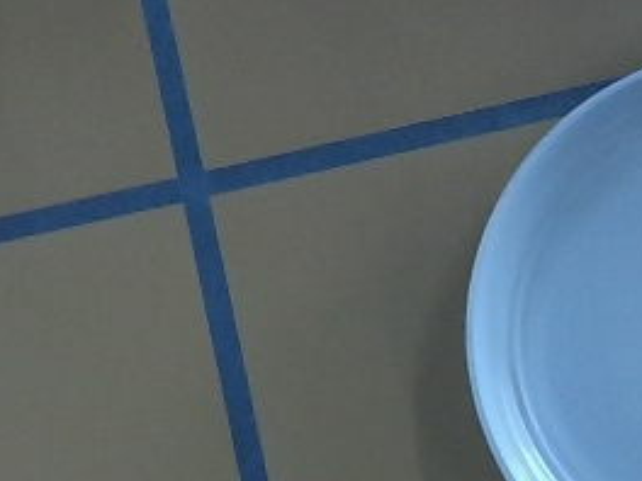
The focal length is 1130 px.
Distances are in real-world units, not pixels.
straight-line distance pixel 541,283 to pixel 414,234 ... 0.049 m.
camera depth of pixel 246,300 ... 0.408 m.
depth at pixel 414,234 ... 0.415 m.
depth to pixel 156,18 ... 0.420 m.
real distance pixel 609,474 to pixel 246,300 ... 0.143 m.
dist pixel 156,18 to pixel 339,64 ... 0.069 m.
